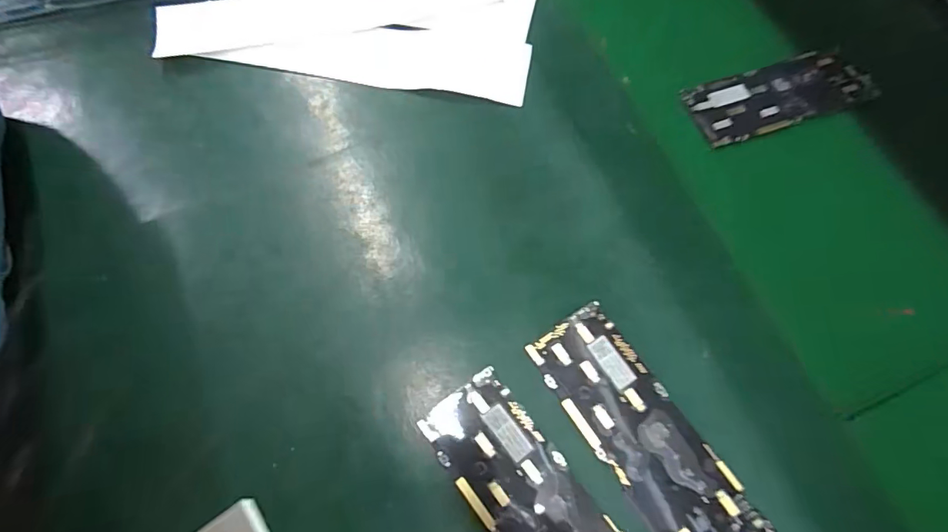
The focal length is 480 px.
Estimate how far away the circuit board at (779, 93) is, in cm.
30.0
